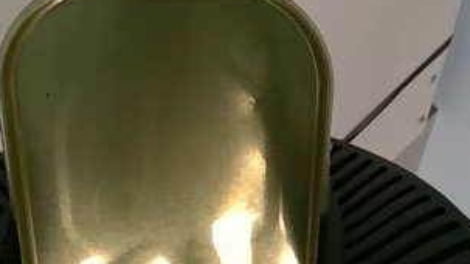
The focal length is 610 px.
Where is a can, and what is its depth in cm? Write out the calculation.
Pixel: (166, 140)
Edges: (17, 224), (317, 224)
Apparent span = 317 - 17 = 300 px
Actual span ≈ 5.2 cm
Depth = focal length × actual span / apparent span = 610 × 5.2 / 300 = 10.6 cm
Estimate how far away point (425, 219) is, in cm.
10.2
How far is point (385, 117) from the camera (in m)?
0.81
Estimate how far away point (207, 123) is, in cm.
10.3
